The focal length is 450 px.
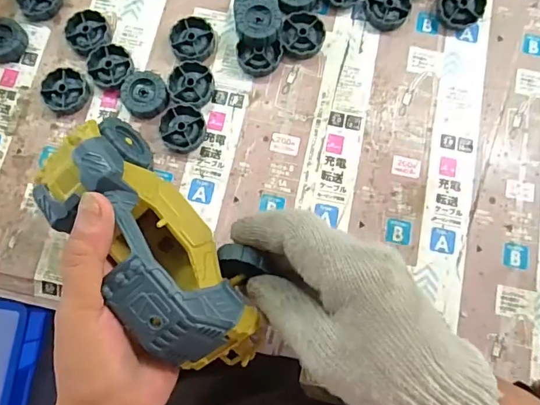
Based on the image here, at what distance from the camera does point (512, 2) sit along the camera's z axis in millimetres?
421

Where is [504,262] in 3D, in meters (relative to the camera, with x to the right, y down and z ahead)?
(0.186, 0.048, 0.374)

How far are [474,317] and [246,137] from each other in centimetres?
23.0

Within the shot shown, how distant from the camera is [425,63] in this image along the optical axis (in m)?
0.404

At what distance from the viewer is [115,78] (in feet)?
1.262

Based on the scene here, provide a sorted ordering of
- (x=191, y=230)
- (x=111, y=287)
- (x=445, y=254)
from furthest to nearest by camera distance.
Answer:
(x=445, y=254), (x=191, y=230), (x=111, y=287)

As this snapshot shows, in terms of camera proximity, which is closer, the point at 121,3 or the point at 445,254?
the point at 445,254

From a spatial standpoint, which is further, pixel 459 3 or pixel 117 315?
pixel 459 3

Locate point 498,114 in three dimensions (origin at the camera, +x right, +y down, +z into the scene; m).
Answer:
(0.194, -0.075, 0.399)

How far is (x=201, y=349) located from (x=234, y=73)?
0.790 feet

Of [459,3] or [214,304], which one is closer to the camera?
[214,304]

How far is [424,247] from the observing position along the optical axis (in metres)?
0.370

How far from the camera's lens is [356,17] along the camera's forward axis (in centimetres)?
40.8

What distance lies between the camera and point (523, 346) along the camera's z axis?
35.8 centimetres

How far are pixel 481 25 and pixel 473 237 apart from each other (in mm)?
190

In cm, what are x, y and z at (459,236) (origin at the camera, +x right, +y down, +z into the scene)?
(15.1, 2.7, 37.4)

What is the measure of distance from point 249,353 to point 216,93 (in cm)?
21.9

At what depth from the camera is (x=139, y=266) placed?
0.766ft

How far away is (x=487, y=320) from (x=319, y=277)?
0.191 meters

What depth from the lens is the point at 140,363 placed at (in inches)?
10.07

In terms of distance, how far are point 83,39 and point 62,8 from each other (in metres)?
0.046

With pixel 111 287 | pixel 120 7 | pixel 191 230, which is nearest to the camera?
pixel 111 287

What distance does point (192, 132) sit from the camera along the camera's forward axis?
1.232 ft
